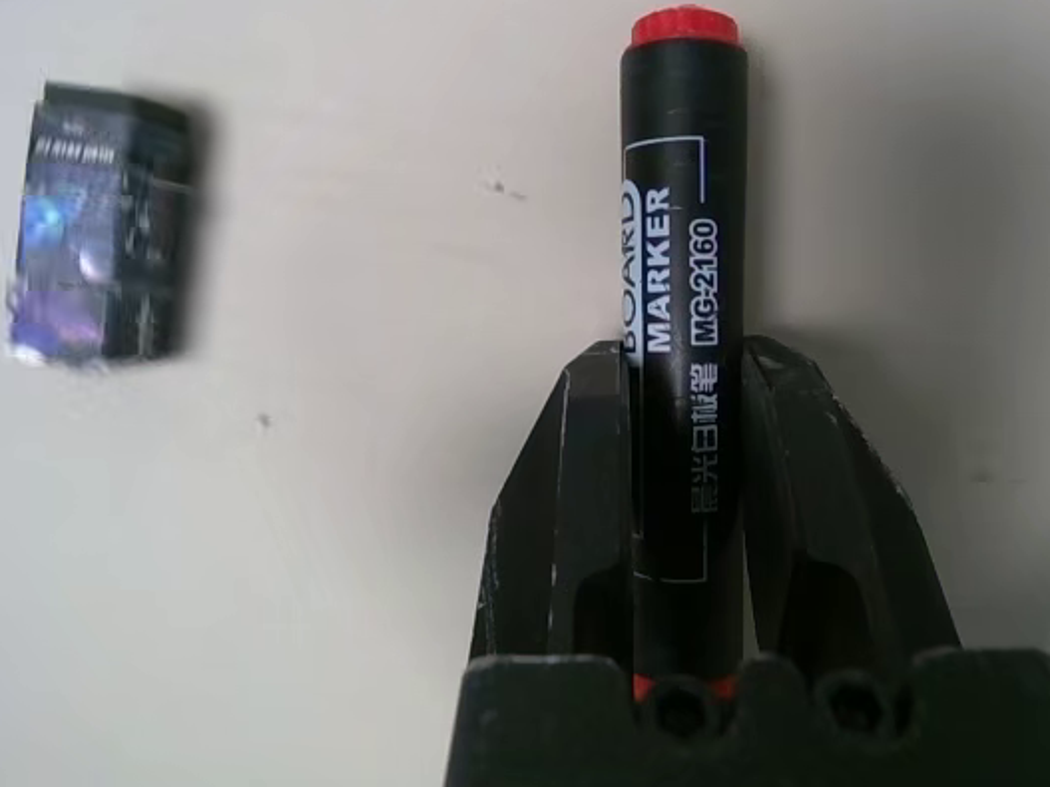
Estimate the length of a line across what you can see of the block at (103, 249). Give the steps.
True span ≈ 4.2 cm
Opposite edges: (87, 364), (125, 94)
Apparent span = √((125 − 87)² + (364 − 94)²) = 273 px
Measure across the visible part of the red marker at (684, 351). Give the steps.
True span ≈ 1.8 cm
Opposite edges: (622, 351), (742, 351)
Apparent span = 742 − 622 = 120 px
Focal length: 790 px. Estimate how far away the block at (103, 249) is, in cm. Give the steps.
Depth = focal length × true span ÷ apparent span = 790 × 4.2 ÷ 273 = 12.2 cm
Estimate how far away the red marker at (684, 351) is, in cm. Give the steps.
Depth = focal length × true span ÷ apparent span = 790 × 1.8 ÷ 120 = 11.8 cm
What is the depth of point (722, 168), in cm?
11.4
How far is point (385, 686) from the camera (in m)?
0.130
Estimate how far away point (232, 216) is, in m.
0.130
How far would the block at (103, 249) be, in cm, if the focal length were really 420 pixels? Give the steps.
Depth = focal length × true span ÷ apparent span = 420 × 4.2 ÷ 273 = 6.5 cm
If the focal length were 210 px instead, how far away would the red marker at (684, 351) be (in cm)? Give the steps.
Depth = focal length × true span ÷ apparent span = 210 × 1.8 ÷ 120 = 3.1 cm
